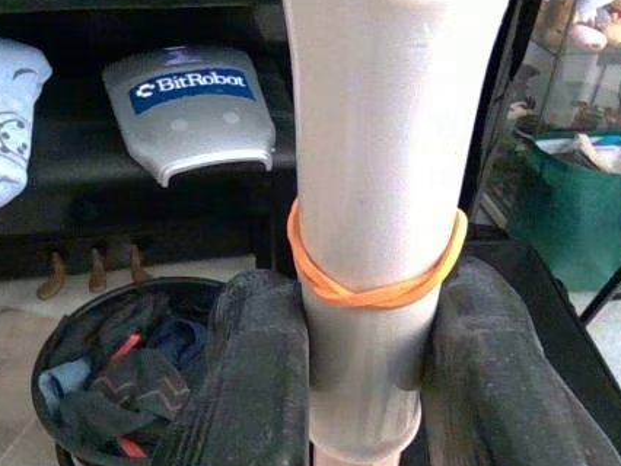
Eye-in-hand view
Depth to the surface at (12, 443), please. 34.0 in
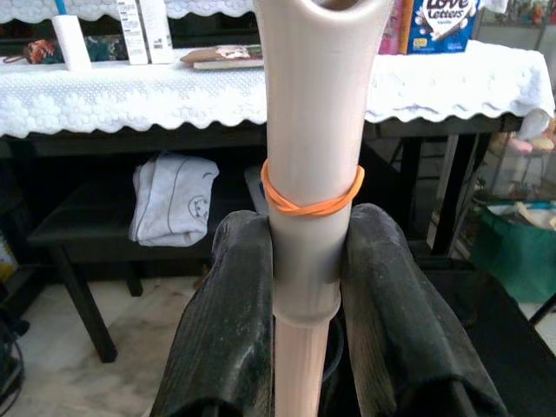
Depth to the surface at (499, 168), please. 44.2 in
